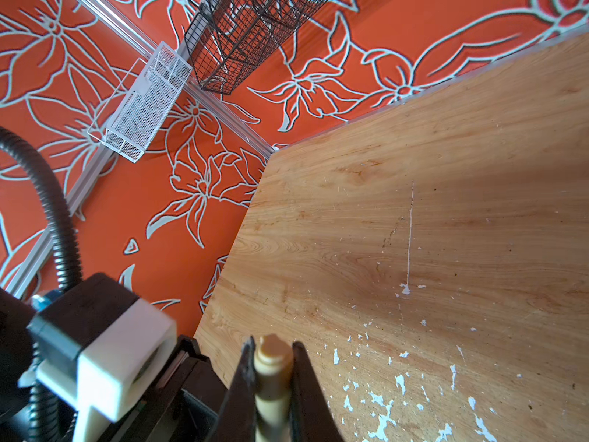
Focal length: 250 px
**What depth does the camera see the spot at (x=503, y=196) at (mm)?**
Looks like 332 millimeters.

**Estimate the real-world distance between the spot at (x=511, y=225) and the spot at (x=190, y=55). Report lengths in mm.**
About 731 millimeters apart.

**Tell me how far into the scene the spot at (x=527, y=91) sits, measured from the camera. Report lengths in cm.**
Roughly 36.9 centimeters from the viewpoint.

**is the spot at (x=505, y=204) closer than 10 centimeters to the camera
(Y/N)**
N

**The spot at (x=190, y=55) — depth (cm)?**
Close to 61.3 centimeters.

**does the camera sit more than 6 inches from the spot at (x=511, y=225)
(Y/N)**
Y

